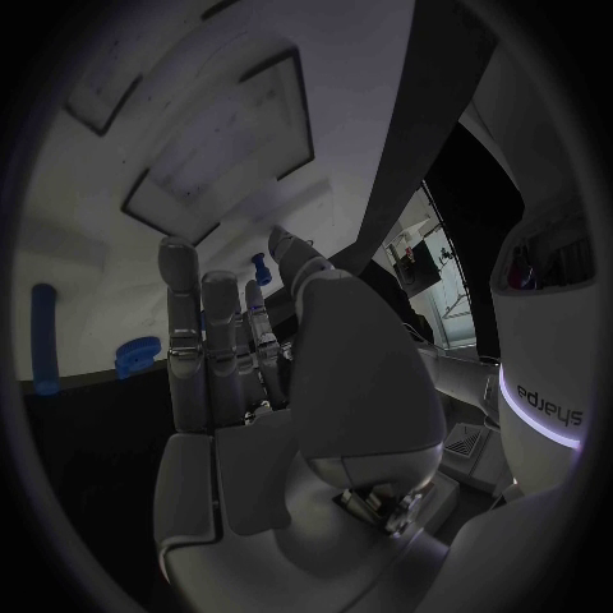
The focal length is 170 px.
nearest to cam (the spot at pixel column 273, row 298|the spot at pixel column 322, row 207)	The spot at pixel column 322, row 207
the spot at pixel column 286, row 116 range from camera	4.3cm
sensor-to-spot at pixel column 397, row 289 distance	144.0cm
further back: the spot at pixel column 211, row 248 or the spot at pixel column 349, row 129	The spot at pixel column 211, row 248
